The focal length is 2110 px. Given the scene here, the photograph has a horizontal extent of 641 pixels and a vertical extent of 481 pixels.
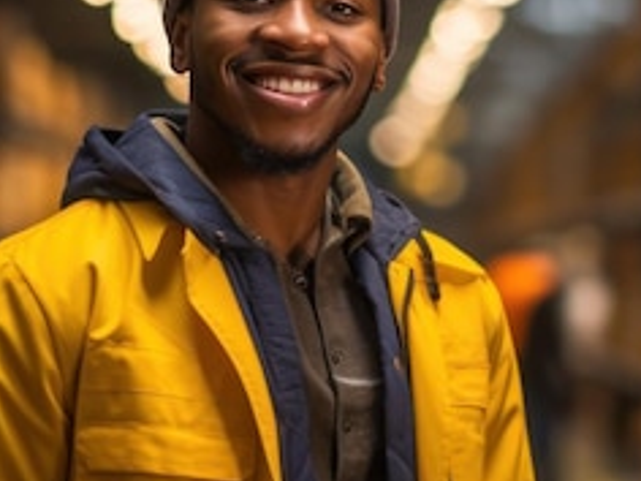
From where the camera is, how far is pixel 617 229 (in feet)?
60.6

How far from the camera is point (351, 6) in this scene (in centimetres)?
316

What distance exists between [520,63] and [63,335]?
35.3 metres

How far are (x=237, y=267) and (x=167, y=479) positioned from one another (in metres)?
0.34

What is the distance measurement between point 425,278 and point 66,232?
595 millimetres

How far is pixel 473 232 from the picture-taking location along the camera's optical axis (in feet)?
182

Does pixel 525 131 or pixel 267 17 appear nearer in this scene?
pixel 267 17

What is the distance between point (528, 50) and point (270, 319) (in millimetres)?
32972

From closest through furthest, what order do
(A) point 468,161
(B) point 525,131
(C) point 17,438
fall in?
(C) point 17,438 < (B) point 525,131 < (A) point 468,161

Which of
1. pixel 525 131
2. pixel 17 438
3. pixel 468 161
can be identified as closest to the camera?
pixel 17 438

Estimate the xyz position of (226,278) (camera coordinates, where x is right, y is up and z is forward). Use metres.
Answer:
(-0.13, -0.05, 3.04)

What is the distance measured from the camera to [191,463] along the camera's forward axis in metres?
2.93

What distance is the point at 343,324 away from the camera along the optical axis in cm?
319

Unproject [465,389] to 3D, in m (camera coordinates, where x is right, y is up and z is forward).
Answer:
(0.22, -0.23, 3.21)

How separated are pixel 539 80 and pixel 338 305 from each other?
120 feet

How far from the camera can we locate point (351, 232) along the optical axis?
3.25 meters

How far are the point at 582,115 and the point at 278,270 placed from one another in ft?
63.0

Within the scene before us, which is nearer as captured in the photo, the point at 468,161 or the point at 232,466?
the point at 232,466

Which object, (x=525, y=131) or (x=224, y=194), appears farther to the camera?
(x=525, y=131)

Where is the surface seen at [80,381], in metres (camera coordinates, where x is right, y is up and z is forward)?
(-0.33, -0.20, 2.94)

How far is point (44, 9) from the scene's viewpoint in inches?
1150

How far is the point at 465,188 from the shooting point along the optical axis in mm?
63987

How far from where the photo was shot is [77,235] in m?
3.03
